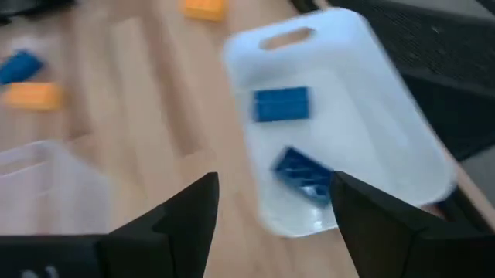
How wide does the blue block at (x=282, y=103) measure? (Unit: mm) 33 mm wide.
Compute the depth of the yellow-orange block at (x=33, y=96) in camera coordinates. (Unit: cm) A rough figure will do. Estimated at 34 cm.
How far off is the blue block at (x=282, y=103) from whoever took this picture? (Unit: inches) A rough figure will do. Close to 10 in.
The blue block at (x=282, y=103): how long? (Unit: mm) Around 58 mm long.
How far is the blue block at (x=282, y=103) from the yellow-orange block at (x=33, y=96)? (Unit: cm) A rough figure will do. My estimate is 34 cm.
